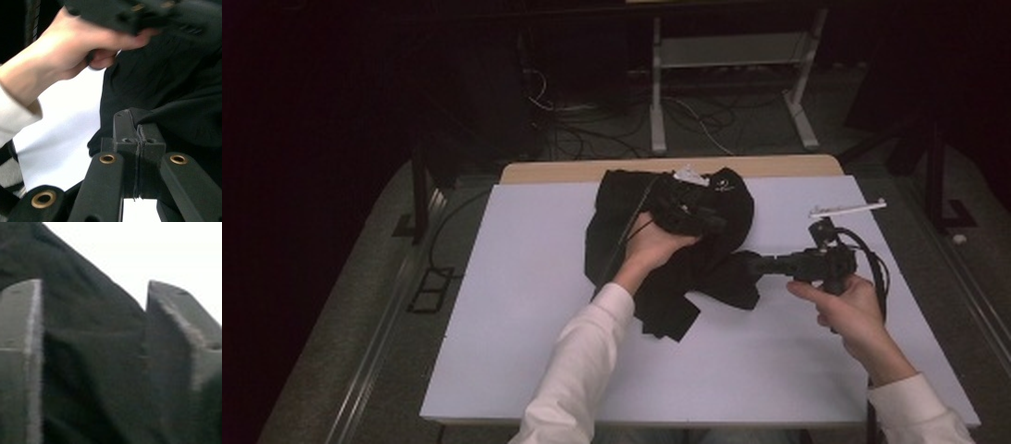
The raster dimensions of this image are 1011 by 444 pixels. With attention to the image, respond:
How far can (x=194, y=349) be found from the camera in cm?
7.8

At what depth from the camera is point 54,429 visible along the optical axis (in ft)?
0.601

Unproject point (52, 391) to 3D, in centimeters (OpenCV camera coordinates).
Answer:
(-2.7, 2.6, 19.2)

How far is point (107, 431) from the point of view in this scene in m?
0.184

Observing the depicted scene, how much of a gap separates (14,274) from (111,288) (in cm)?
5.5

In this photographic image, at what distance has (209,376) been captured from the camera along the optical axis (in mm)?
78

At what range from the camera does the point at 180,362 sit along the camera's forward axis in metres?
0.085

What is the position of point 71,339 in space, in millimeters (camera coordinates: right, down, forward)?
(-19, 3, 196)

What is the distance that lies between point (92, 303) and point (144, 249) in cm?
5.6

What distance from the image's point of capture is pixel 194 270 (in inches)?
10.07

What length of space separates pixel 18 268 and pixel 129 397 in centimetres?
8.8

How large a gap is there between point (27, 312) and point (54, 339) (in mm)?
109

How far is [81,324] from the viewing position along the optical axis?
8.43 inches

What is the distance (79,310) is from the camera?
21.9 centimetres

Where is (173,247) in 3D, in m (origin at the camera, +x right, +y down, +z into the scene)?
(0.038, -0.053, 0.262)

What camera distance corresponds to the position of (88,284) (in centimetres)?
23.0

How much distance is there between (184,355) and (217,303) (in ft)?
0.567

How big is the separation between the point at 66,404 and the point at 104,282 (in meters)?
0.075
